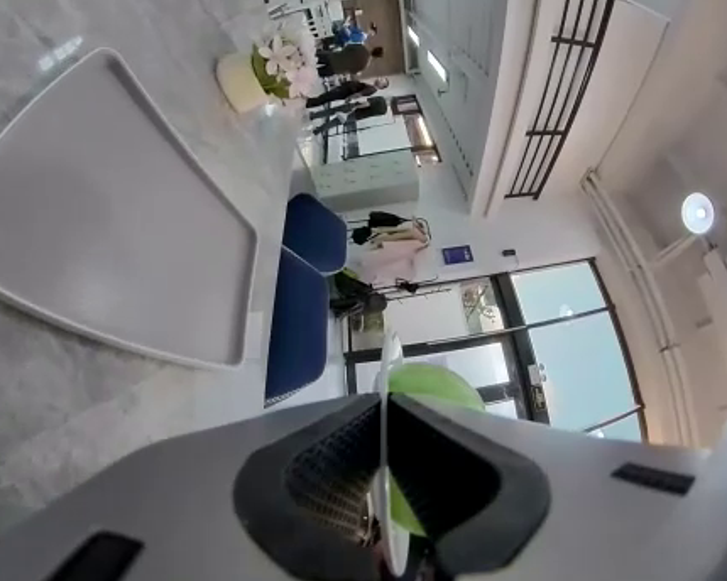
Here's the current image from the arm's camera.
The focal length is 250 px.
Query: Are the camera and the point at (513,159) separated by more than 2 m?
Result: Yes
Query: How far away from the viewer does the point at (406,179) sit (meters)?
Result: 3.91 m
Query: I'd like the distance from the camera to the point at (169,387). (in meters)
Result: 0.27 m
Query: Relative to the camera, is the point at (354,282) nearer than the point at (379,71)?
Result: Yes
